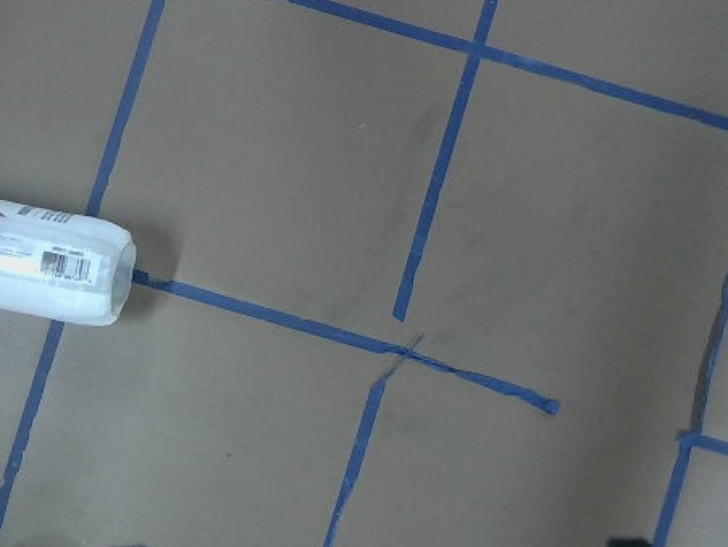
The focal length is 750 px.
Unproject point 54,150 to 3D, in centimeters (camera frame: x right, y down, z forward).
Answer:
(-23.4, -9.3, 55.6)

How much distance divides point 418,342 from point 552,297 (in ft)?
0.35

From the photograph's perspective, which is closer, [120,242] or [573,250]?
[120,242]

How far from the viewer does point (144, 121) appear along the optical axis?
56.2 cm

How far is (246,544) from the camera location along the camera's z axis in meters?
0.55

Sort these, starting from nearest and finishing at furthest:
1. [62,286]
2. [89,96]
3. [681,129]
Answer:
[62,286]
[89,96]
[681,129]

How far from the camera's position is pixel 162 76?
22.24 inches

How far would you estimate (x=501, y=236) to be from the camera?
1.907 ft

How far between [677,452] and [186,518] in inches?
14.80

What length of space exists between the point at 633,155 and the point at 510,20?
0.461 ft

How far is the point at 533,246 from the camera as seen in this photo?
583mm

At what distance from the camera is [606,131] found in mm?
592

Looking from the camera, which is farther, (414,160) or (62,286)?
(414,160)

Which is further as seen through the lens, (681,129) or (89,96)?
(681,129)

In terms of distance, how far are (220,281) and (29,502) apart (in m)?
0.22

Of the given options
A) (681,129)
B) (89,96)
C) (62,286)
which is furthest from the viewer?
(681,129)

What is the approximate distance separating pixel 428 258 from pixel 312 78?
0.16 m

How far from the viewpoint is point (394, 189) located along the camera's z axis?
0.58 meters

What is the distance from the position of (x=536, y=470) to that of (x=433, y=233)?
7.73 inches

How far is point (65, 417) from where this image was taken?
1.795 ft

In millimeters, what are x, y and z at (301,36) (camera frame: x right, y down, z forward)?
(-48, -181, 575)

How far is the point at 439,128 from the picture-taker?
0.58 meters

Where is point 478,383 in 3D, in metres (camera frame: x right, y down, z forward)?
(0.087, 0.084, 0.575)
